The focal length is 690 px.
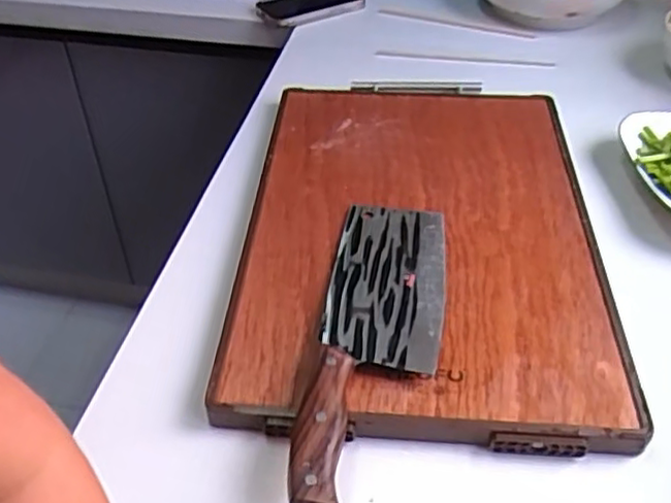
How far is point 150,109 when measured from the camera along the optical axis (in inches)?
46.55

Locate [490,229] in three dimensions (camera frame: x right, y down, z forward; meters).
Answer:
(0.135, -0.020, 0.606)

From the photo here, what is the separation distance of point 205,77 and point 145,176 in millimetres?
306

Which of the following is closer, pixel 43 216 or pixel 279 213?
pixel 279 213

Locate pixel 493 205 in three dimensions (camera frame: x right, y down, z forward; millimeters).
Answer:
(143, -42, 628)

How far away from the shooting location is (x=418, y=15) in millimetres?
946

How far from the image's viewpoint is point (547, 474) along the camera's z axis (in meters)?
0.466

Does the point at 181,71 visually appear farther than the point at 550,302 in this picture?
Yes

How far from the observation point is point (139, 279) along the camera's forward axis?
1.479 metres

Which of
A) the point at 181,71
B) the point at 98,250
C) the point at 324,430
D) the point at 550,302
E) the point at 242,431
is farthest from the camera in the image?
the point at 98,250

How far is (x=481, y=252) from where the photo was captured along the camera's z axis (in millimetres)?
584

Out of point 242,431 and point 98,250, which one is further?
point 98,250

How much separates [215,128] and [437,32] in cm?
42.4

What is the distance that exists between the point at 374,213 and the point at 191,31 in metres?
0.538

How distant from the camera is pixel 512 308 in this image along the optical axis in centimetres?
53.5

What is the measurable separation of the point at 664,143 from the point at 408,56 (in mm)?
338

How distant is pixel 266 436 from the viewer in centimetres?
48.4

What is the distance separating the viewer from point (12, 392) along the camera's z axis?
11.67 inches

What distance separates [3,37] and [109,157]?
10.80 inches

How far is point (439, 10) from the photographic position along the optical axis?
94.3cm

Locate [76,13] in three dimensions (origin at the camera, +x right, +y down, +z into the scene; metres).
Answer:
(-0.406, -0.374, 1.059)

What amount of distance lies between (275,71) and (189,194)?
0.396m

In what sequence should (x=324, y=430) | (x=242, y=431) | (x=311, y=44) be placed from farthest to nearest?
(x=311, y=44) → (x=242, y=431) → (x=324, y=430)
